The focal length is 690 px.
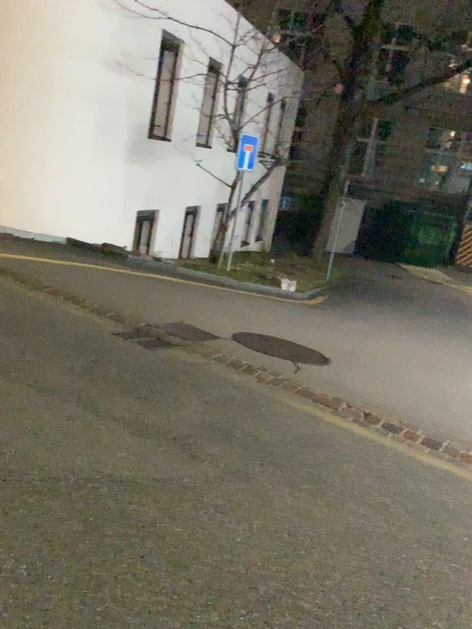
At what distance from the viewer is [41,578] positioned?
8.22 ft

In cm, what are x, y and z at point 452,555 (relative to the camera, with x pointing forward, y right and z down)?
(341, 107, 120)

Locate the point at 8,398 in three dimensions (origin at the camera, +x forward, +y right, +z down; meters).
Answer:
(4.02, -1.33, 0.50)

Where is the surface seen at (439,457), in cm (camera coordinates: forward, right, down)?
(477, 140, 99)

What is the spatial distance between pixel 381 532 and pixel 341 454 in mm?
990

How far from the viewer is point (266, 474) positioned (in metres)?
3.86

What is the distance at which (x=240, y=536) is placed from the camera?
3131mm

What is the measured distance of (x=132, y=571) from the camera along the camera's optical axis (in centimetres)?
268

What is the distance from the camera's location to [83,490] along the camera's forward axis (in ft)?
10.6

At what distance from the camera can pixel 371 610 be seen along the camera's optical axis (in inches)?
110

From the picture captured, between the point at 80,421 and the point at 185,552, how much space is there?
1.32 meters

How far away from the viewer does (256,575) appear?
9.34 feet

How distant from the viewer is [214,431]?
428 centimetres

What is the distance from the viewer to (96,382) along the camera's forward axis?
4636 mm
